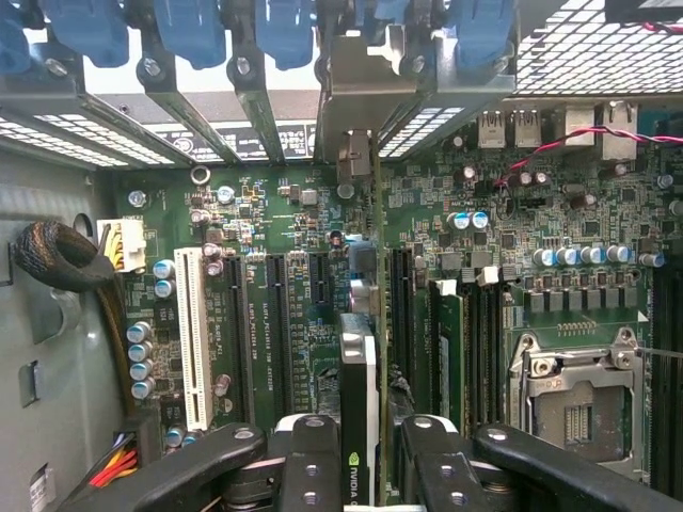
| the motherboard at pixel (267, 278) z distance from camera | 20.7 cm. |
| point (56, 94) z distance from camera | 9.4 cm. |
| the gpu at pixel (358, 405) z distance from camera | 13.3 cm. |
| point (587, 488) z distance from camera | 7.8 cm. |
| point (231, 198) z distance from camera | 20.4 cm. |
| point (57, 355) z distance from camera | 16.2 cm. |
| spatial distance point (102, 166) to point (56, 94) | 10.0 cm. |
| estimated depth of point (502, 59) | 9.9 cm. |
